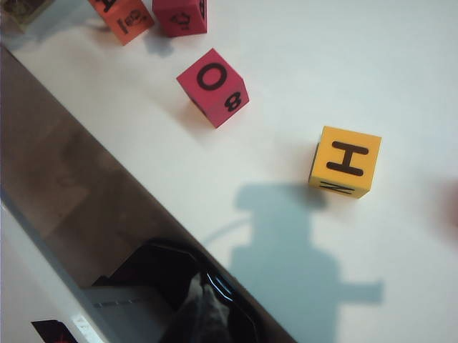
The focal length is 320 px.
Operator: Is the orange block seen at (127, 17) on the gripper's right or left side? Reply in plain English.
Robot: The orange block seen at (127, 17) lies to the gripper's left.
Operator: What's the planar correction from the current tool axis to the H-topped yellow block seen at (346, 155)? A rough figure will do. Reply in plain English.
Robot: The alignment correction needed for the H-topped yellow block seen at (346, 155) in the gripper's frame is 10 cm to the right and 6 cm down.
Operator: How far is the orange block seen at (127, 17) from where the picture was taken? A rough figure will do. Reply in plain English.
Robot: The range from the camera to the orange block seen at (127, 17) is 37 cm.
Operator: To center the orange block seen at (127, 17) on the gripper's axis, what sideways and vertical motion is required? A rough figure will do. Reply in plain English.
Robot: The alignment correction needed for the orange block seen at (127, 17) in the end effector's frame is 12 cm to the left and 4 cm up.
